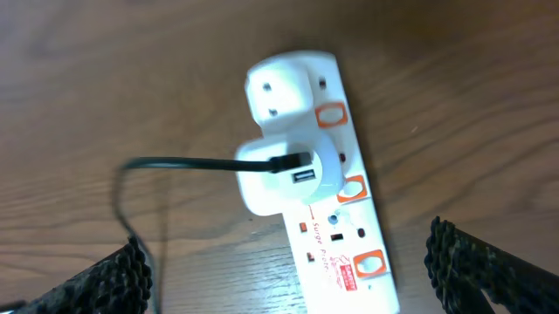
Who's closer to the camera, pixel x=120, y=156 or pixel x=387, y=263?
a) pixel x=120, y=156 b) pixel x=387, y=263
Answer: b)
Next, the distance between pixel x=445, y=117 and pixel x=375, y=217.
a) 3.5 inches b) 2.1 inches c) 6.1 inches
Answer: a)
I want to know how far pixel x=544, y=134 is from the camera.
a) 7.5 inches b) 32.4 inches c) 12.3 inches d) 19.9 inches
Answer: a)
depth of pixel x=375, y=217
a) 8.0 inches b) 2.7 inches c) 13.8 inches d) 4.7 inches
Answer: a)
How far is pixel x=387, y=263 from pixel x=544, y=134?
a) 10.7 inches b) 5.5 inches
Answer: b)
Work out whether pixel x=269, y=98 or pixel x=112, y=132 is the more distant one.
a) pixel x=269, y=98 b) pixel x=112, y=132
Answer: b)
